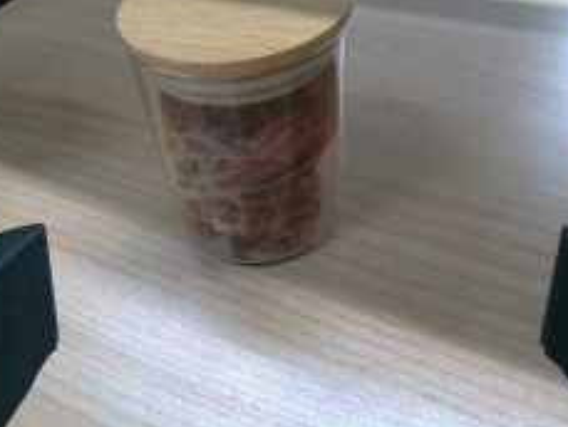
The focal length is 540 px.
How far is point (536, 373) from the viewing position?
15.3 cm

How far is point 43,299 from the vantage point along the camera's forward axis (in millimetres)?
88

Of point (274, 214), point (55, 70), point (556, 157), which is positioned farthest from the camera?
point (55, 70)

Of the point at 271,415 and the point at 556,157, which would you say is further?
the point at 556,157

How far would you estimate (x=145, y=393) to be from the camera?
15.5cm

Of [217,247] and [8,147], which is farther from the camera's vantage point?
[8,147]

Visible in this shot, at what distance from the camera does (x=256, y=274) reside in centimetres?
18.2

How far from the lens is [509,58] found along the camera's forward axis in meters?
0.258

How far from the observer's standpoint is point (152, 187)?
0.214 meters

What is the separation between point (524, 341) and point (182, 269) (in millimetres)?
109

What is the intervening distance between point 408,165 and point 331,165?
5.2 cm

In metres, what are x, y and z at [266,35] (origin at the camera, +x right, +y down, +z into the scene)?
(-0.004, -0.043, 0.132)

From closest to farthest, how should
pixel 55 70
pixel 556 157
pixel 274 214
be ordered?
pixel 274 214 → pixel 556 157 → pixel 55 70

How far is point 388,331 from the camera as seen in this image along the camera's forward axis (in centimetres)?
16.5

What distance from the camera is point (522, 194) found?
0.652 ft

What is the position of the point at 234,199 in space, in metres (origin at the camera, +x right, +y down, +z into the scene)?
(-0.015, -0.004, 0.161)

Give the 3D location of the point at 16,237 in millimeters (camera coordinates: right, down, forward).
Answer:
(-43, 4, 84)

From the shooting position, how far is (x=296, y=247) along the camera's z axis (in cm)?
18.1

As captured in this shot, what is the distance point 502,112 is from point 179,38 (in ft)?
0.499

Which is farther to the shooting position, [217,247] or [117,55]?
[117,55]

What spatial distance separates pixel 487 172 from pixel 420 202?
0.030m

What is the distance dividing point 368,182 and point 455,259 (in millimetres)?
45

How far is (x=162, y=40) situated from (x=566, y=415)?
0.467 ft
